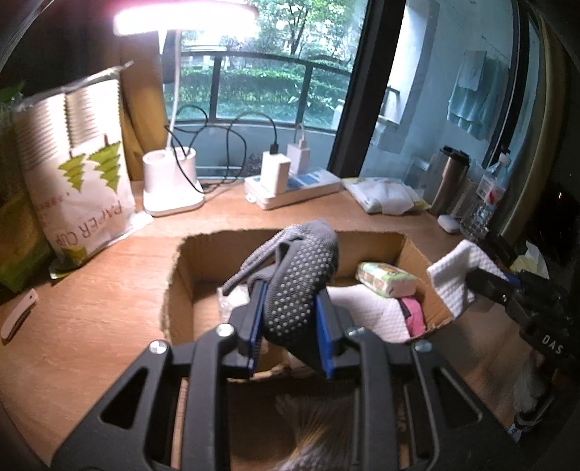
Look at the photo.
Quick one: depth of the tissue pack @ (386, 279) (millimetres)? Answer in a sentence.
The image puts the tissue pack @ (386, 279) at a depth of 207 mm.
Guess how far the white cloth @ (366, 312) is from the lens. (Unit: millimetres) Answer in a sentence.
In camera coordinates, the white cloth @ (366, 312) has a depth of 193 mm.
distance camera the lit desk lamp @ (170, 185)
(Unit: millimetres) Answer in a sentence.
From where the picture was taken, the lit desk lamp @ (170, 185) is about 314 mm away.
Say how much deeper the open cardboard box @ (189, 275) sits than the spot at pixel (274, 313). (Unit: millimetres) Answer in a sentence.
Depth-wise, the open cardboard box @ (189, 275) exceeds the spot at pixel (274, 313) by 99 mm.
the depth at the spot at pixel (136, 267) (millimetres)? Answer in a sentence.
The distance between the lens and the spot at pixel (136, 267) is 223 mm.
the depth at the grey dotted glove @ (297, 275) (millimetres)? Answer in a sentence.
The image puts the grey dotted glove @ (297, 275) at a depth of 112 mm.
How far back from the lens is the spot at pixel (145, 173) (millimetres)? Answer in a sentence.
From the viewpoint of this photo, the spot at pixel (145, 173) is 296 mm away.
Depth-wise, the spot at pixel (174, 377) or the spot at pixel (156, 174): which comes first? Answer in a sentence.
Checking the spot at pixel (174, 377) against the spot at pixel (156, 174), the one with less depth is the spot at pixel (174, 377).
